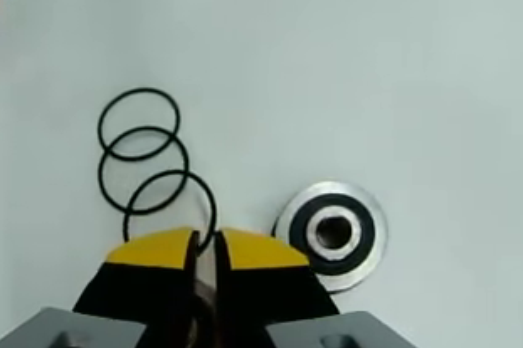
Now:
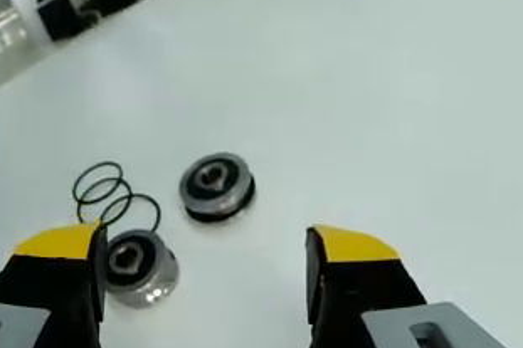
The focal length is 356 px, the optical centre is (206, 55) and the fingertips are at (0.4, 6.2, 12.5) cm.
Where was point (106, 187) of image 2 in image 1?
[151, 141]
